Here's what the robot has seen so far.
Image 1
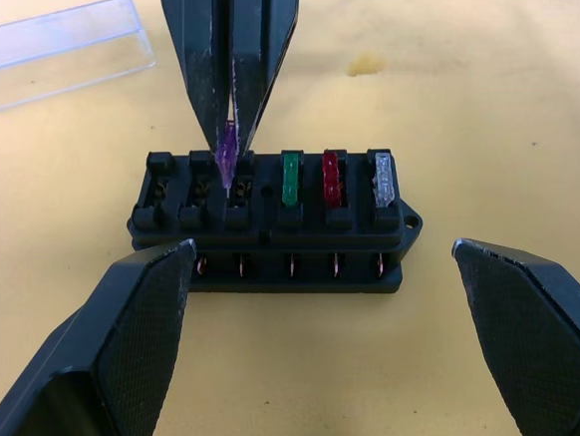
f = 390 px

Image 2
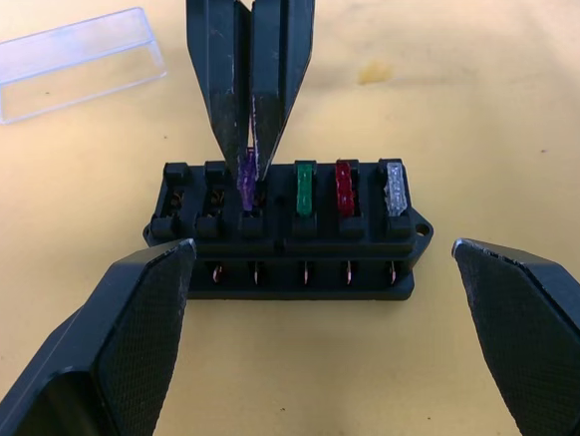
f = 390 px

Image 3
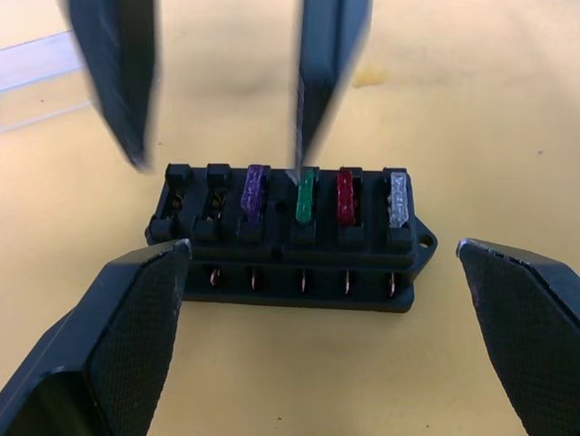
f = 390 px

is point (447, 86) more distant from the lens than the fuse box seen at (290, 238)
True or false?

True

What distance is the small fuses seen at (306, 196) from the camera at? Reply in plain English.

Estimated at 12.6 cm.

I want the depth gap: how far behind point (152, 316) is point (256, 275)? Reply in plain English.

Roughly 5.7 cm.

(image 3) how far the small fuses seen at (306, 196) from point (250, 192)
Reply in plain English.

It's about 1.9 cm.

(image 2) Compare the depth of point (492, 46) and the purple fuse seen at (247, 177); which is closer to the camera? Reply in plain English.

The purple fuse seen at (247, 177) is closer to the camera.

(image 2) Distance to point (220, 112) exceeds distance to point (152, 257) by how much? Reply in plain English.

Roughly 3.5 cm.

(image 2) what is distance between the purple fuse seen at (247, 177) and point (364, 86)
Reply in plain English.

Roughly 10.3 cm in a straight line.

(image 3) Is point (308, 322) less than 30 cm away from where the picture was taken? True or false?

True

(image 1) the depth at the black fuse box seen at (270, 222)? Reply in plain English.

Depth: 12.4 cm.

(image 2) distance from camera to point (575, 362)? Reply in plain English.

Approximately 6.1 cm.

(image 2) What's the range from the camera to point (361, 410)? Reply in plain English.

Somewhere near 11.9 cm.

